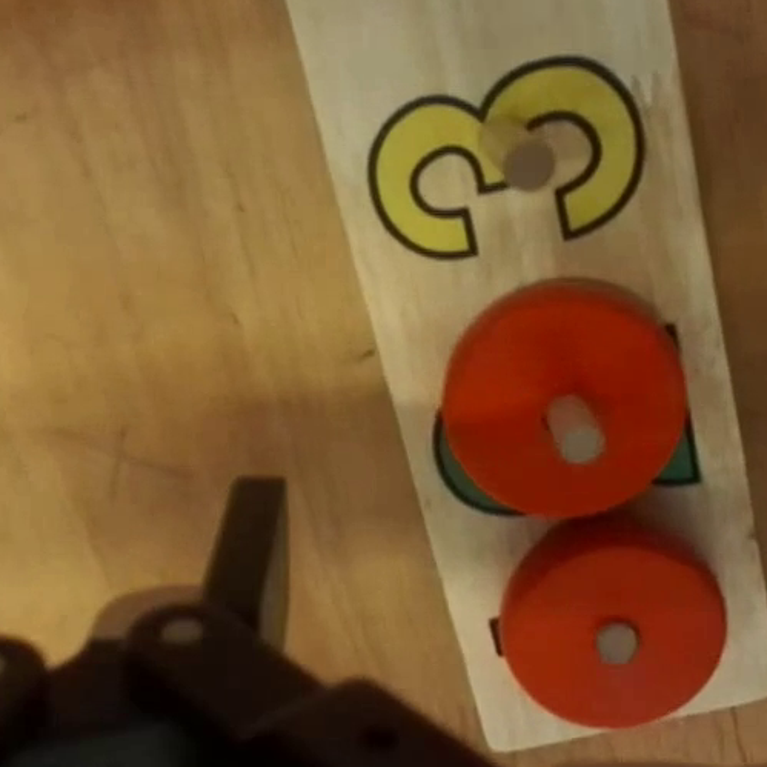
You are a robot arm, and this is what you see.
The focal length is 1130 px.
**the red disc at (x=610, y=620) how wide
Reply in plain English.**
The red disc at (x=610, y=620) has a width of 37 mm.

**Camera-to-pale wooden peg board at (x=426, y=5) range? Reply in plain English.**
The pale wooden peg board at (x=426, y=5) is at a depth of 171 mm.

